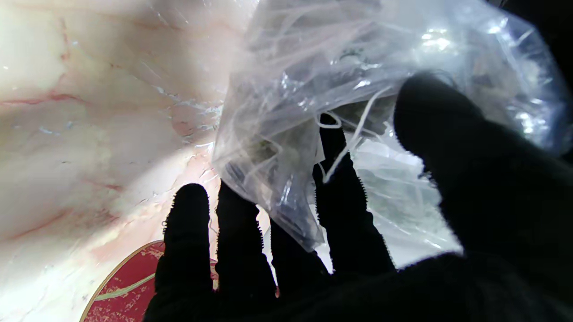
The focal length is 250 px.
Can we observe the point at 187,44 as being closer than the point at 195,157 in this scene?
Yes

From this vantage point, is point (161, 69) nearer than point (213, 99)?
Yes

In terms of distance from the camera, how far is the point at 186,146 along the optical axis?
0.24 m

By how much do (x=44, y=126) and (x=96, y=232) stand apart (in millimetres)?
82

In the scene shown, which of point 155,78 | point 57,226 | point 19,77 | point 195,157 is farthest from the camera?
point 195,157

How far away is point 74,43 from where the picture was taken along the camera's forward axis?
12.7 cm

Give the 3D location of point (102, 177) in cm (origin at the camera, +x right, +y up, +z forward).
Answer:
(-12.6, -1.3, 16.2)

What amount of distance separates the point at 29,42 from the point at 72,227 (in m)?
0.11

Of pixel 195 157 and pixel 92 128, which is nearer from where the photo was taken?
pixel 92 128

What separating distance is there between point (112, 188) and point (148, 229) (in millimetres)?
60

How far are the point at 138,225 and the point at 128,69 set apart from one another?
124mm

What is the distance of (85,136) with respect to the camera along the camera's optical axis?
145mm

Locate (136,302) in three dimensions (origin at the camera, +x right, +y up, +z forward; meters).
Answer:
(-0.114, -0.106, 0.177)

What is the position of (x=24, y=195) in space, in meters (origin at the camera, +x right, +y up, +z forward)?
(-0.138, -0.019, 0.124)

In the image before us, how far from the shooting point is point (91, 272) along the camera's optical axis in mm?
173

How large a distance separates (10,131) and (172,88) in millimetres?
105

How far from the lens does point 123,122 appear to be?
6.59 inches

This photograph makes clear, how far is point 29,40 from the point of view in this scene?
0.11 meters

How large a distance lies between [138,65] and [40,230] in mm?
115

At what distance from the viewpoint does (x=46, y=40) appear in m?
0.12

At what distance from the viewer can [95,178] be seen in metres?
0.16

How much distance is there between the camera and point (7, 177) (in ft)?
0.38

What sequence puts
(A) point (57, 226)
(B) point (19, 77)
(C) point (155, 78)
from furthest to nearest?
(C) point (155, 78), (A) point (57, 226), (B) point (19, 77)
